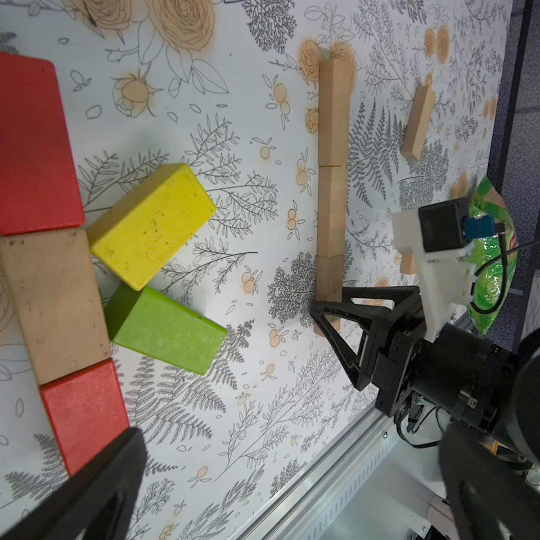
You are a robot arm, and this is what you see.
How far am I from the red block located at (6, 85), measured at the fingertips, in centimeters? Around 14.8 cm.
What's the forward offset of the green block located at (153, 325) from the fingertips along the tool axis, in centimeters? Around 6.5 cm.
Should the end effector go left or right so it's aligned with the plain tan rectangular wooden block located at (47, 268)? Left.
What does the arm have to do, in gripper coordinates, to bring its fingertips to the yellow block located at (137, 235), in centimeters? Left 7.1 cm; up 3.6 cm; forward 7.2 cm.
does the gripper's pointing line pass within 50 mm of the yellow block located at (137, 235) Nope.
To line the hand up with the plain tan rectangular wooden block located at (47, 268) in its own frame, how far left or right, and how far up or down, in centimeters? Left 9.6 cm; up 3.3 cm.
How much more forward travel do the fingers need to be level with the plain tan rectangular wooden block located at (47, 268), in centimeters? Around 4.6 cm.
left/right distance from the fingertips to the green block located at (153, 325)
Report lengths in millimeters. Left 69 mm.
